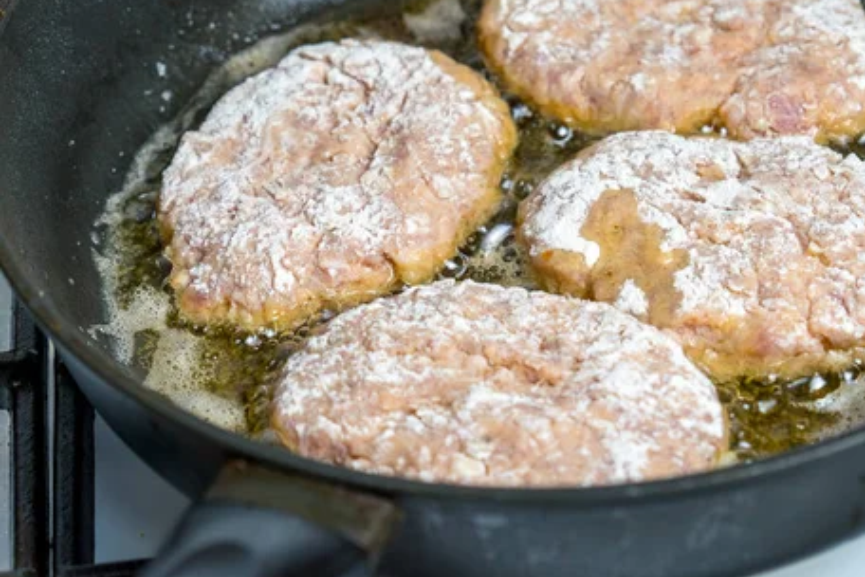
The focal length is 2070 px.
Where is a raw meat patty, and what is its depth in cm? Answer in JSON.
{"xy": [497, 391], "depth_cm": 47.1}
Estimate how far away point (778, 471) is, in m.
0.412
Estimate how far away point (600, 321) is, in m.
0.490
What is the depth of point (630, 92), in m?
0.551
